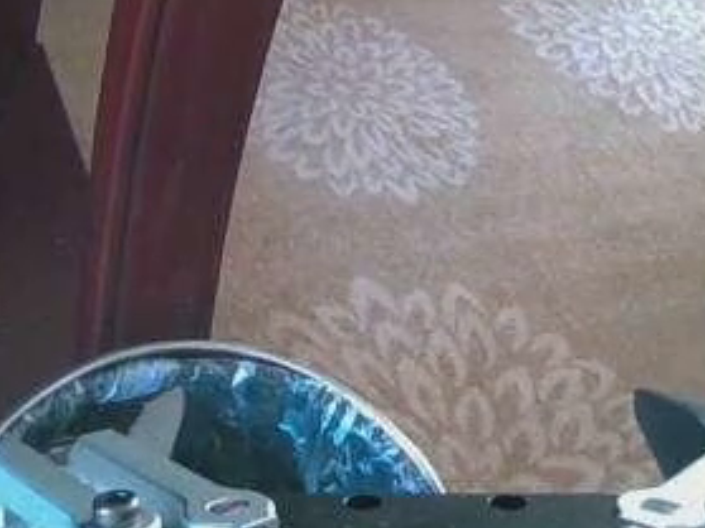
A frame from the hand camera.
which of the spot at <612, 165> and the spot at <499, 243> does the camera see from farther away
Reply in plain English.
Of the spot at <612, 165> and the spot at <499, 243>, the more remote from the camera is the spot at <612, 165>.
Who is nearer to the camera, the spot at <701, 226> or the spot at <691, 370>? Reply in plain English.
Checking the spot at <701, 226> against the spot at <691, 370>, the one with less depth is the spot at <691, 370>.
What's the distance to the spot at <324, 99> from the camera position (cm)? Reply in plain English.
The spot at <324, 99> sits 106 centimetres from the camera.
Does the spot at <542, 461> appear deeper in the image than the spot at <486, 1>? Answer yes or no.
no
